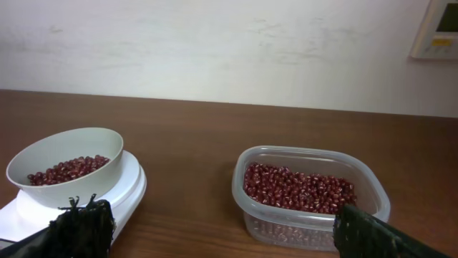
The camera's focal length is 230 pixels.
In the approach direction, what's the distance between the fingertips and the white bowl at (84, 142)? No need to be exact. The white bowl at (84, 142) lies ahead of the gripper tips, along the gripper axis, by 22 cm.
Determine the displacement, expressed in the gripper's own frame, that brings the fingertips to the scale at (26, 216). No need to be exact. In the tool frame, the offset from the fingertips to the scale at (26, 216) is 23 cm left, 13 cm down and 13 cm forward.
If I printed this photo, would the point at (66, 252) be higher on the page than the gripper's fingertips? No.
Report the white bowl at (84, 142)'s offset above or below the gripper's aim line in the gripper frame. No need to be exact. In the tool frame, the vertical correction needed to align with the white bowl at (84, 142) is 9 cm down.
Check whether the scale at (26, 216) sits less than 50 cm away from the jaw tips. Yes.
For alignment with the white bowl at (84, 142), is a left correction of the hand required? Yes.
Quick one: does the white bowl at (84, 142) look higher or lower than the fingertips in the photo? The white bowl at (84, 142) is higher in the photo.
